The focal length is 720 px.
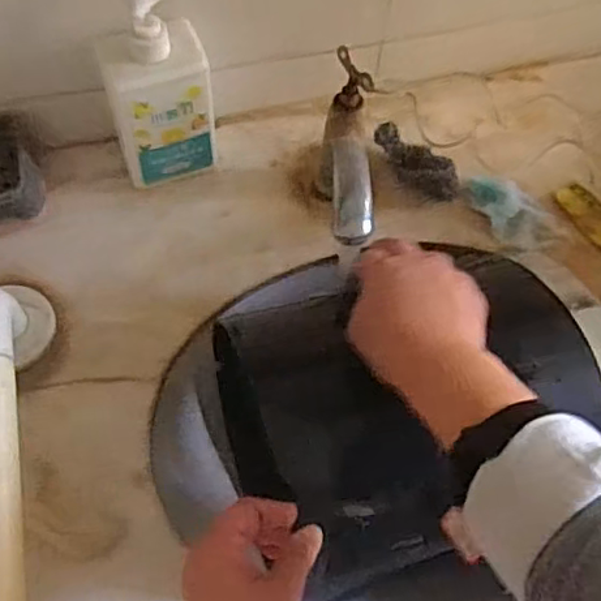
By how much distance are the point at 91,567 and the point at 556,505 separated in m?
0.315

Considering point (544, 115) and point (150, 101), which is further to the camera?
point (544, 115)

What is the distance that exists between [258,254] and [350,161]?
0.403 ft

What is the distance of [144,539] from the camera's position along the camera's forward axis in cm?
50.0

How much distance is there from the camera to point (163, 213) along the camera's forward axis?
2.075ft

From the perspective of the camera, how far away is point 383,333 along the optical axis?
0.434 metres

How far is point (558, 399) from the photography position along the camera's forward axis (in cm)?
47.9

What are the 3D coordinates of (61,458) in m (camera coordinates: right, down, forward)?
(-0.178, 0.117, 0.519)

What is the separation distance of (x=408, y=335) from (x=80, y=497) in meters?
0.265

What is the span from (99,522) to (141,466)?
0.174ft

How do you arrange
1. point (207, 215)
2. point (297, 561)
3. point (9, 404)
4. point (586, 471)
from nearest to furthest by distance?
1. point (586, 471)
2. point (297, 561)
3. point (9, 404)
4. point (207, 215)

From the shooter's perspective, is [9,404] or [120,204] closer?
[9,404]

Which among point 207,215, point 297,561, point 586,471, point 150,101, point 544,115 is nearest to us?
point 586,471

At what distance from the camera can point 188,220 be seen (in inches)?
24.74

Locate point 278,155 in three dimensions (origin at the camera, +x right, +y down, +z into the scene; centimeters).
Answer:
(-2.2, -13.2, 67.3)

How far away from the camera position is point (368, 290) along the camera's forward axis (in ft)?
1.520

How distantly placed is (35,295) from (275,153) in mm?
251

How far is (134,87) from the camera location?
0.553 m

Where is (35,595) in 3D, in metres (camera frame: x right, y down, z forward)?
(-0.177, 0.197, 0.460)

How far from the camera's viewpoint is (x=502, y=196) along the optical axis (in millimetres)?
648

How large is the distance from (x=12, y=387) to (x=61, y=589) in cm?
14.2

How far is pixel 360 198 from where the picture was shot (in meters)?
0.530
